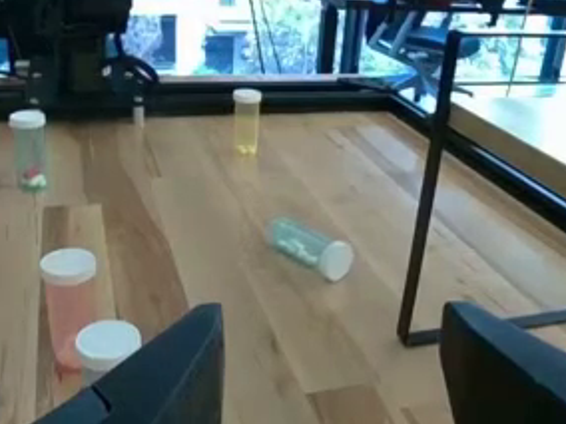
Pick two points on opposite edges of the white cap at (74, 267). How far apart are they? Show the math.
Actual size ≈ 2.7 cm
Opposite edges: (40, 267), (96, 267)
Size in the image = 96 − 40 = 56 px
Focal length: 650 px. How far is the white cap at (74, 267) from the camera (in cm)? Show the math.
Depth = focal length × actual size / size in the image = 650 × 2.7 / 56 = 31.3 cm
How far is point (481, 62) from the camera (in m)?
4.050
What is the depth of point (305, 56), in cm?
338.4
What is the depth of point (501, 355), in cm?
8.4
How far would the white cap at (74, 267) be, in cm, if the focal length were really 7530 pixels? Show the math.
Depth = focal length × actual size / size in the image = 7530 × 2.7 / 56 = 363.1 cm
